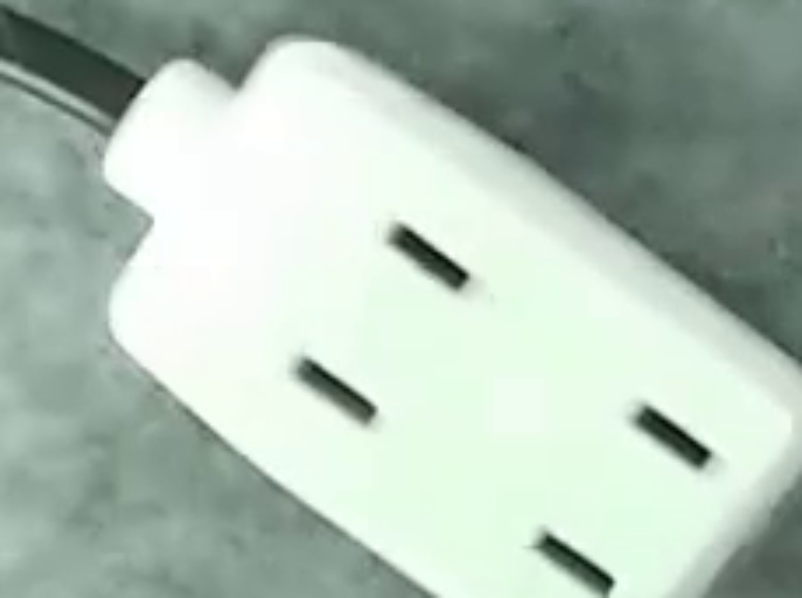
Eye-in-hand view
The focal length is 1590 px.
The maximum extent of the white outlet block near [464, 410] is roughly 0.051 m.
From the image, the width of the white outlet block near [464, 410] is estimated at 0.029 m.
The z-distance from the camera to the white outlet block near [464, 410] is 0.111 m.
